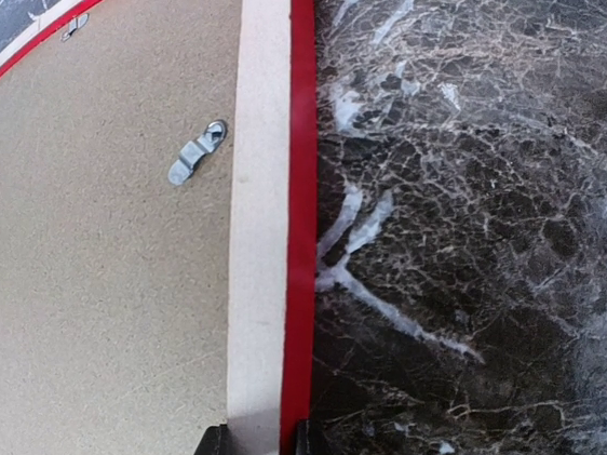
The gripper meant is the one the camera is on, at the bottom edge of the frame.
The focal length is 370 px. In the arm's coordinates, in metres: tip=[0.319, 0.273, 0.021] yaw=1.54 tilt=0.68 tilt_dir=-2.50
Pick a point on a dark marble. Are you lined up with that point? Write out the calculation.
Dark marble: pixel (463, 390)
Going straight down, the gripper lands at: (262, 441)
Gap right in the picture: about 0.053 m
Gap up in the picture: about 0.016 m
Picture right, in the arm's axes = (cos(yaw), sin(yaw)) = (cos(1.54), sin(1.54)) = (0.031, 1.000)
Picture up, in the arm's axes = (-sin(yaw), cos(yaw)) = (-1.000, 0.031)
Move = gap right * picture right + gap up * picture up = 0.053 * (0.031, 1.000) + 0.016 * (-1.000, 0.031) = (-0.014, 0.053) m
Goal = tip + move = (0.319, 0.273) + (-0.014, 0.053) = (0.305, 0.326) m
Length of the move = sqrt((-0.014)^2 + 0.053^2) = 0.055 m
Lined up (within 0.02 m)? 0.055 >= 0.02, so no
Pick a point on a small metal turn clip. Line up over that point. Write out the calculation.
Small metal turn clip: pixel (207, 144)
Going straight down, the gripper lands at: (262, 441)
Gap right in the picture: about -0.021 m
Gap up in the picture: about 0.087 m
Picture right, in the arm's axes = (cos(yaw), sin(yaw)) = (cos(1.54), sin(1.54)) = (0.031, 1.000)
Picture up, in the arm's axes = (-sin(yaw), cos(yaw)) = (-1.000, 0.031)
Move = gap right * picture right + gap up * picture up = -0.021 * (0.031, 1.000) + 0.087 * (-1.000, 0.031) = (-0.088, -0.018) m
Goal = tip + move = (0.319, 0.273) + (-0.088, -0.018) = (0.231, 0.255) m
Length of the move = sqrt((-0.088)^2 + (-0.018)^2) = 0.090 m
Lined up before the move (within 0.02 m)? 0.090 >= 0.02, so no
